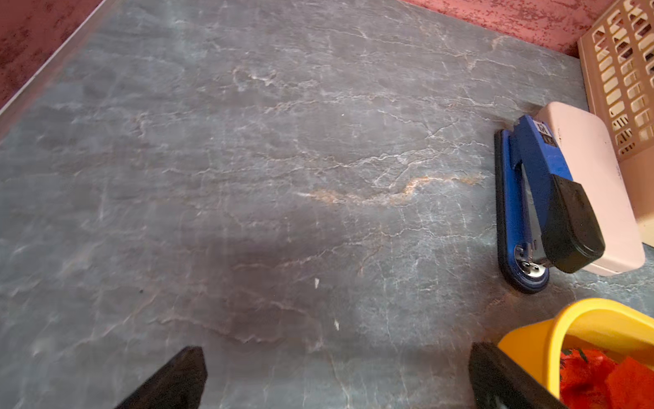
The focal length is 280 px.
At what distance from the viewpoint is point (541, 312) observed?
214mm

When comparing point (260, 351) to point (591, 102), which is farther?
point (591, 102)

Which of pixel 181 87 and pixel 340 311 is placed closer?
pixel 340 311

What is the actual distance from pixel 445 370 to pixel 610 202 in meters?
0.207

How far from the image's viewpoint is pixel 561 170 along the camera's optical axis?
0.708 feet

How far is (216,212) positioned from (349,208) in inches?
3.94

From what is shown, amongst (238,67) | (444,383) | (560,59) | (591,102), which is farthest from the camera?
(560,59)

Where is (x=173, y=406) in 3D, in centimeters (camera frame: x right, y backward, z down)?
(-4.4, -8.2, 5.4)

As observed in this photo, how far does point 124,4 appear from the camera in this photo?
275mm

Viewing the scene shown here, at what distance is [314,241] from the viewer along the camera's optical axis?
208 mm

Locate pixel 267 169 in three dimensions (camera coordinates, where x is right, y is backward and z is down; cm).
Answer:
(-4.7, -22.6, -2.6)

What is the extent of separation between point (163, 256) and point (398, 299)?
0.532 feet

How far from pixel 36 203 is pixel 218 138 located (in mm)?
119

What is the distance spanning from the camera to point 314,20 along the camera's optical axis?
1.039 feet

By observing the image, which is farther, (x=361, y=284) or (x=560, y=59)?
(x=560, y=59)

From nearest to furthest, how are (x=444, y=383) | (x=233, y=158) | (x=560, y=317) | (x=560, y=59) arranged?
(x=560, y=317)
(x=444, y=383)
(x=233, y=158)
(x=560, y=59)

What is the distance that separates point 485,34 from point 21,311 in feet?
1.696

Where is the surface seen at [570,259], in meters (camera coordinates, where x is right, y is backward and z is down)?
(0.164, -0.181, 0.034)

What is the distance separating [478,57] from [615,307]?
300 millimetres

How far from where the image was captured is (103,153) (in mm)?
209

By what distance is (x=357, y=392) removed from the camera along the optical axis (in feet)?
0.568

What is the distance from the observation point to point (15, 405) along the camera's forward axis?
0.148 meters

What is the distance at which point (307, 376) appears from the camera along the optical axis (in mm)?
173
